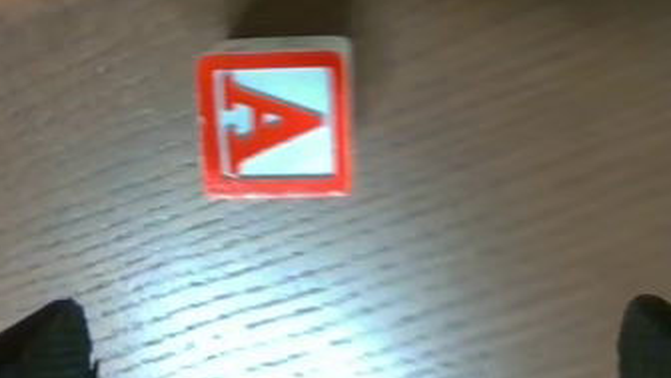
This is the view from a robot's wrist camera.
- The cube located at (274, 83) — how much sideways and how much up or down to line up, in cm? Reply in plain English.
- The end effector points straight at the cube located at (274, 83) after shifting 1.4 cm left and 2.4 cm up.
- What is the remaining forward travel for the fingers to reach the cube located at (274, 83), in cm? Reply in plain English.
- In the pointing direction, the distance still to close between the jaws and the cube located at (274, 83) is 4.5 cm.
